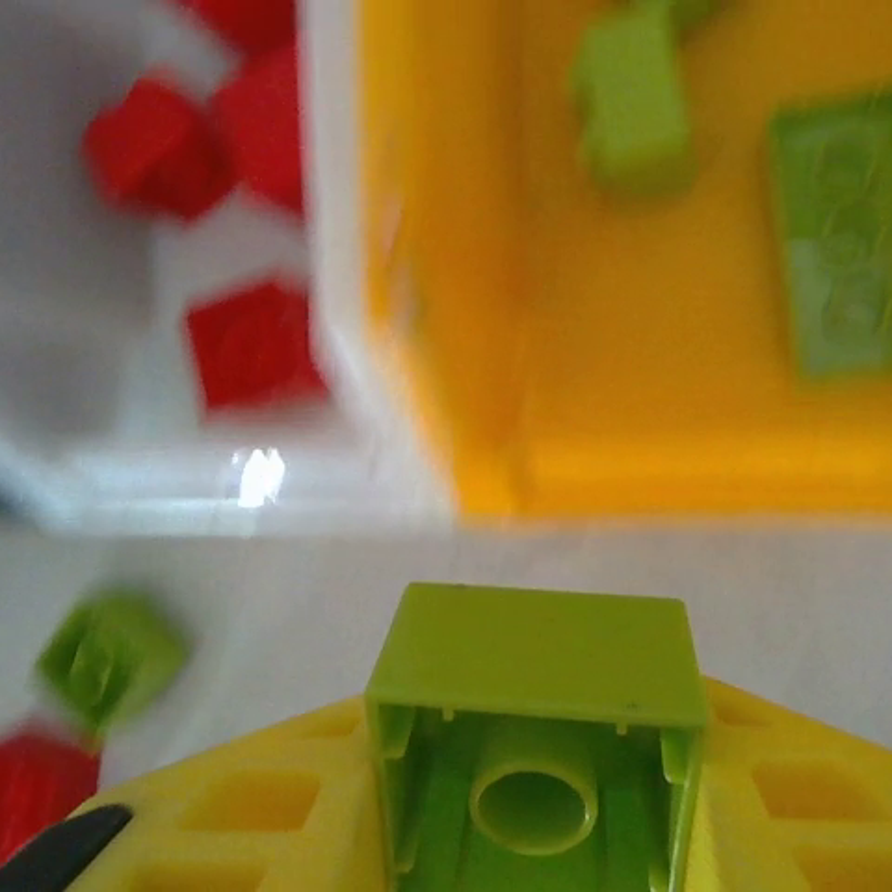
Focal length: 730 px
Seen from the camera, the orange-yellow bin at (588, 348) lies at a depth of 19.2 centimetres.
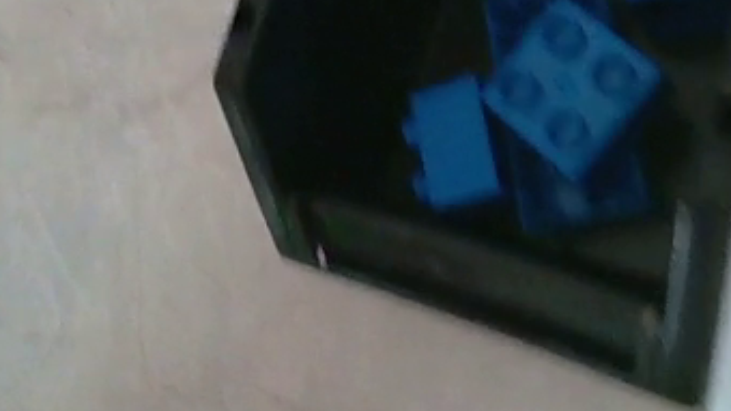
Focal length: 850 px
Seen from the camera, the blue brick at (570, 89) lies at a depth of 19.5 centimetres.
